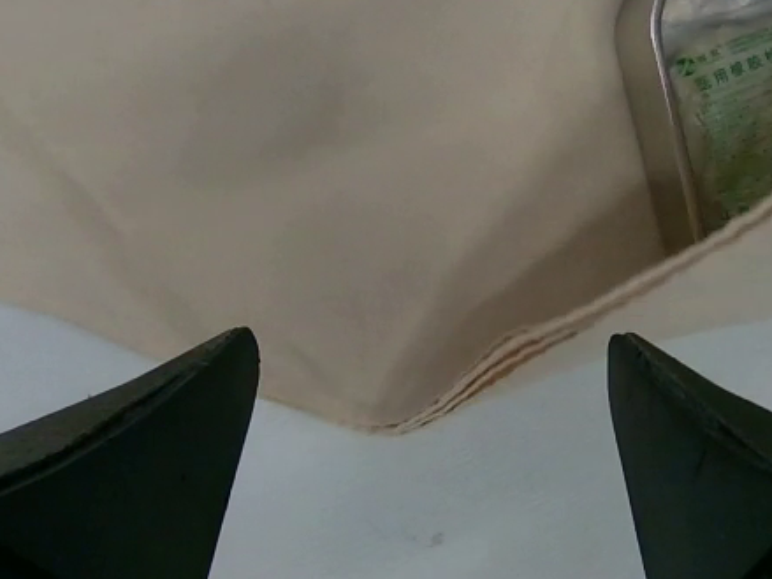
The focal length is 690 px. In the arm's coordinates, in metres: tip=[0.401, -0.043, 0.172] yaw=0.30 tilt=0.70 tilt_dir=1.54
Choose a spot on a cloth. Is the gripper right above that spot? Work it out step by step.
Cloth: at (287, 87)
Spot straight below the gripper: (355, 225)
Error right in the image ≈ -0.025 m
Error up in the image ≈ 0.057 m
Image right, in the arm's axes = (cos(yaw), sin(yaw)) = (cos(0.30), sin(0.30)) = (0.955, 0.296)
Image up, in the arm's axes = (-sin(yaw), cos(yaw)) = (-0.296, 0.955)
Move = error right × image right + error up × image up = -0.025 × (0.955, 0.296) + 0.057 × (-0.296, 0.955) = (-0.041, 0.047) m
Goal = tip + move = (0.401, -0.043) + (-0.041, 0.047) = (0.360, 0.004) m
Distance to move = √((-0.041)² + 0.047²) = 0.062 m
Lined up (within 0.02 m)? 0.062 ≥ 0.02, so no
